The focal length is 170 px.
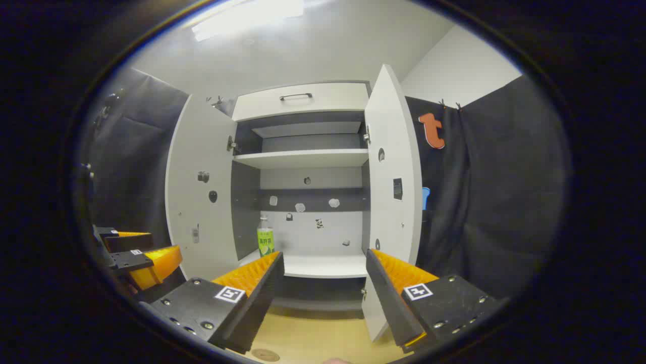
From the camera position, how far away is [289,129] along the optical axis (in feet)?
2.21

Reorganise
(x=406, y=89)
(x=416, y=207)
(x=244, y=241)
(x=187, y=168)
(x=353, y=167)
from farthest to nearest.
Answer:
1. (x=406, y=89)
2. (x=353, y=167)
3. (x=244, y=241)
4. (x=187, y=168)
5. (x=416, y=207)

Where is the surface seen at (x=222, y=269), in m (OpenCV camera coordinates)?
(-0.330, 0.308, 0.386)

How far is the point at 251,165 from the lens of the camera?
25.70 inches

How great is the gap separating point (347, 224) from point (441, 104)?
3.990 feet

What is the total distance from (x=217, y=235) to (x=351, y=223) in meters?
0.56

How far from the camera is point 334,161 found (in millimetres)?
601

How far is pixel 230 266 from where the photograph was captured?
43.9cm

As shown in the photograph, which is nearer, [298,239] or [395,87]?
[395,87]

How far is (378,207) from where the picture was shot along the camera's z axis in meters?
0.39

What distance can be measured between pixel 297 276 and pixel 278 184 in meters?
0.47

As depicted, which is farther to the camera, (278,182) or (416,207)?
(278,182)

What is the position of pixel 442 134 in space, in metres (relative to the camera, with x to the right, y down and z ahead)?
(0.812, -0.394, 0.833)

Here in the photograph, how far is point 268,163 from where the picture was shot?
61.4cm

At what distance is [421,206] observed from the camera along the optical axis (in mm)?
203

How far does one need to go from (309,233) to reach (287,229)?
108mm

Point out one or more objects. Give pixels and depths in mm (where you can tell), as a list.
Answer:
- bench [313,333]
- round coaster [265,355]
- bottle [265,236]: 563 mm

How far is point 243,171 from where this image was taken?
59.6 centimetres
